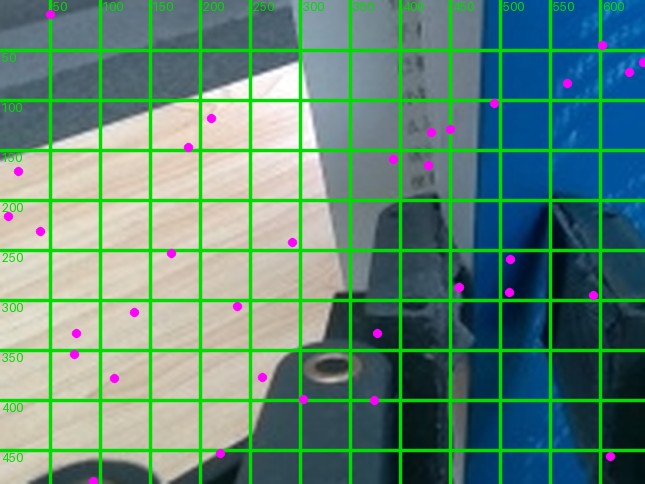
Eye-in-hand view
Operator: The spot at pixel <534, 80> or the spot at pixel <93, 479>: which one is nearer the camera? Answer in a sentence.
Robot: Of the spot at pixel <534, 80> and the spot at pixel <93, 479>, the lower depth value goes to the spot at pixel <93, 479>.
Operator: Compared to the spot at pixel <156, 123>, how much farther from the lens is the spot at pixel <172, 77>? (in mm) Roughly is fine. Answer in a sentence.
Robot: The depth offset of the spot at pixel <172, 77> relative to the spot at pixel <156, 123> is 999 mm.
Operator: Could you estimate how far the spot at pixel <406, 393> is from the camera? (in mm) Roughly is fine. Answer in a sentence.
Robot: The spot at pixel <406, 393> lies at roughly 80 mm from the camera.
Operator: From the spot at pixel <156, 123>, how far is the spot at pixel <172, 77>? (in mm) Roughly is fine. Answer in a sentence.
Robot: Taking depth into account, the spot at pixel <156, 123> and the spot at pixel <172, 77> are 1049 mm apart.
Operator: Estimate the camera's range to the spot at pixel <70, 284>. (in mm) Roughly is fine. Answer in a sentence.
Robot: Seen from the camera, the spot at pixel <70, 284> lies at a depth of 394 mm.
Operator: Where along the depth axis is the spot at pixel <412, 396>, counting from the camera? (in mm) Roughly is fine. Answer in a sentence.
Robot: The distance from the camera to the spot at pixel <412, 396> is 80 mm.
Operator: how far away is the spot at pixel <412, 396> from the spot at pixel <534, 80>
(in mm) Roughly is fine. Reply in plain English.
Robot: Straight-line distance, the spot at pixel <534, 80> to the spot at pixel <412, 396>: 54 mm.
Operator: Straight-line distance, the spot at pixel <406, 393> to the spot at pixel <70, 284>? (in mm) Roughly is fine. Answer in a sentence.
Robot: The direct distance between the spot at pixel <406, 393> and the spot at pixel <70, 284> works out to 343 mm.
